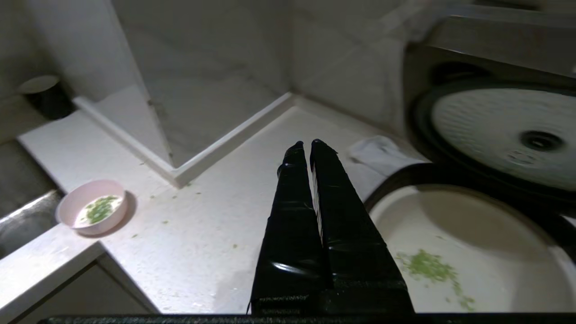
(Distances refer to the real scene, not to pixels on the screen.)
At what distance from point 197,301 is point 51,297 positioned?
0.998ft

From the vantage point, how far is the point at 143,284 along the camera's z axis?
49.3cm

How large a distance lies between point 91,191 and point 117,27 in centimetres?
38.2

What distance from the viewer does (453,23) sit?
21.3cm

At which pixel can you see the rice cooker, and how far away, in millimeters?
(449,67), 225 millimeters

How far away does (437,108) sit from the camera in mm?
290

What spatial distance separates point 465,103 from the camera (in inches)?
10.16

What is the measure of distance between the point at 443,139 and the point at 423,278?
0.21 meters

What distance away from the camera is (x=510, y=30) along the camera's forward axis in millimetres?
196

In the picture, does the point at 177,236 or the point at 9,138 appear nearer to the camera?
the point at 177,236

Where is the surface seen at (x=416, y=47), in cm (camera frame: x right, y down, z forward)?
(10.5, -10.0, 23.6)

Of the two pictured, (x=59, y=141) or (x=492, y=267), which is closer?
(x=492, y=267)

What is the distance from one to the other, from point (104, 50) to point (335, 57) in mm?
479

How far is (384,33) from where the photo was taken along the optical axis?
58.4 cm

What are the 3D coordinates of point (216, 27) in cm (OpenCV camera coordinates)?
(-13.9, -26.5, 53.9)

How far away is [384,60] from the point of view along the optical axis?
0.62 metres

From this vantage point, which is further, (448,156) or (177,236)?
(177,236)

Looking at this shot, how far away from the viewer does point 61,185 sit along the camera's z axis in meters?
0.64
